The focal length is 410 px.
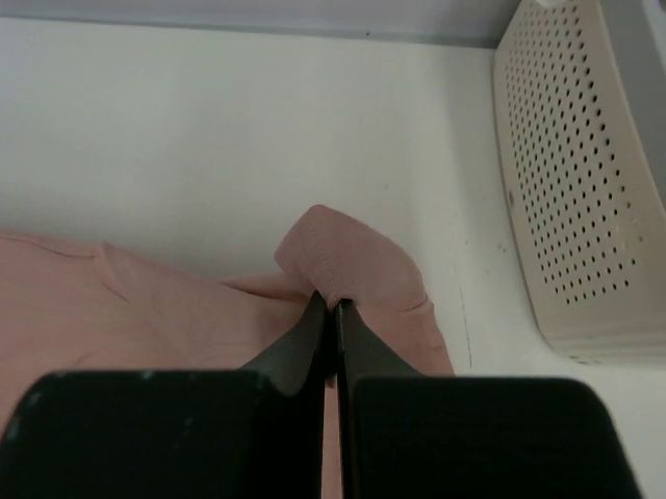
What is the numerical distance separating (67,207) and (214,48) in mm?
215

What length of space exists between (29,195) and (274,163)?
219mm

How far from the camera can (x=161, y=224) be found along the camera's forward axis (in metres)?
0.357

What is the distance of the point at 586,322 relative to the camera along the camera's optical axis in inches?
10.83

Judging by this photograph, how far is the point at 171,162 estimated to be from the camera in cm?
37.7

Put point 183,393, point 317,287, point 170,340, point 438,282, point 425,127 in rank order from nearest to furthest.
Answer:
point 183,393 < point 317,287 < point 170,340 < point 438,282 < point 425,127

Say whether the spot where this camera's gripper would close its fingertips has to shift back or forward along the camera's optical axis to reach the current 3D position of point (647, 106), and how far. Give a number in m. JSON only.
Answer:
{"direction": "forward", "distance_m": 0.051}

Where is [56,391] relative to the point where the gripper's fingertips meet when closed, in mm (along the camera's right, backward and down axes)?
(-23, 115, -5)

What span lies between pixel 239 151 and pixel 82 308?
0.188 meters

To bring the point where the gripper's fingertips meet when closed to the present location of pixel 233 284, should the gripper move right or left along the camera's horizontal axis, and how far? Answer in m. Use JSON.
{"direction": "left", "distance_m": 0.077}

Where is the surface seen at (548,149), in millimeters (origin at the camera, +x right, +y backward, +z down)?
(154, -295, -75)

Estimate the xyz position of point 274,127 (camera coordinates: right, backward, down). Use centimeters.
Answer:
(-6.1, -39.4, -12.1)

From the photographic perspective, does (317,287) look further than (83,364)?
No

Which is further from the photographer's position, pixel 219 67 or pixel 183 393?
pixel 219 67

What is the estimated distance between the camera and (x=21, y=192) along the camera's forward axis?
0.360 metres

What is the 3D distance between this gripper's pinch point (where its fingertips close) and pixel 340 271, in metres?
0.010

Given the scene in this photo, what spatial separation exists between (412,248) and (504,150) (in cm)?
12.7

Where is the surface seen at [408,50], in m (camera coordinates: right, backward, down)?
(0.076, -0.432, -0.216)

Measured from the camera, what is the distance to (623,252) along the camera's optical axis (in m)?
0.231

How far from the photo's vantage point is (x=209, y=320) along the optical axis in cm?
29.5

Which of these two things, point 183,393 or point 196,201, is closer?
point 183,393

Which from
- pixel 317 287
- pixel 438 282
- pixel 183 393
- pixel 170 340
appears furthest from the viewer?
pixel 438 282

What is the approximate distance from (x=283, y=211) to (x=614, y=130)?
0.819ft

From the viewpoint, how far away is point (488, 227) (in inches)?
14.62

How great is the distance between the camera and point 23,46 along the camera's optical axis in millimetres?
408

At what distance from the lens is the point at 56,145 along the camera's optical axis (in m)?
0.376

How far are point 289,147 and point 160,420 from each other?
0.374 meters
